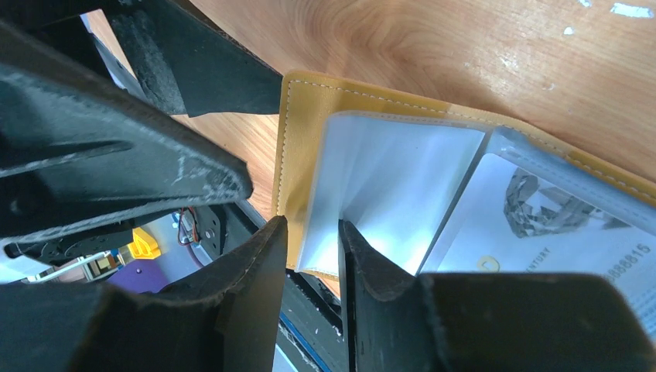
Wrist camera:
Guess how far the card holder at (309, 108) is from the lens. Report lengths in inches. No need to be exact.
~5 in
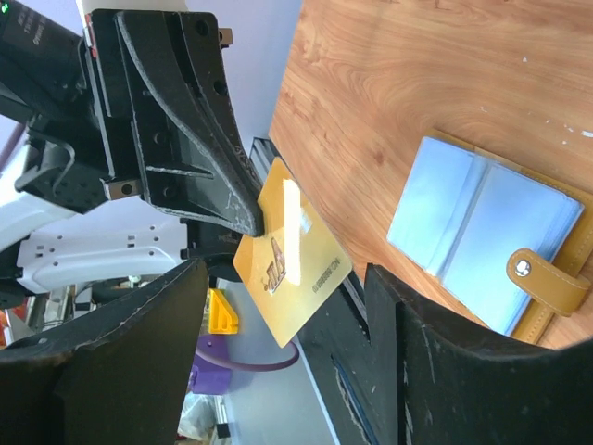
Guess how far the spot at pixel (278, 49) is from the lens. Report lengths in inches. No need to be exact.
~27 in
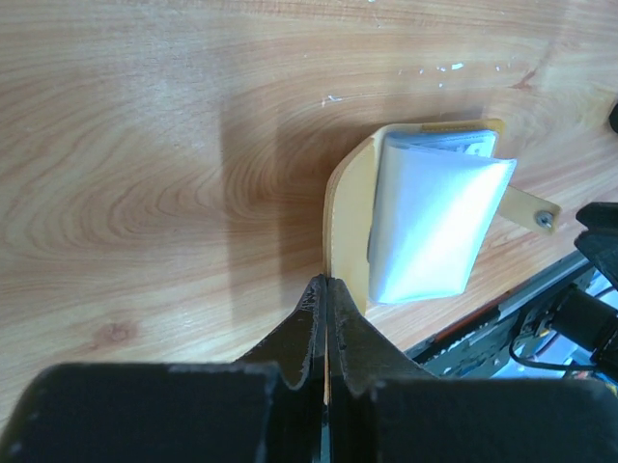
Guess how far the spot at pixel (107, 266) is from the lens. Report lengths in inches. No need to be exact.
~6 in
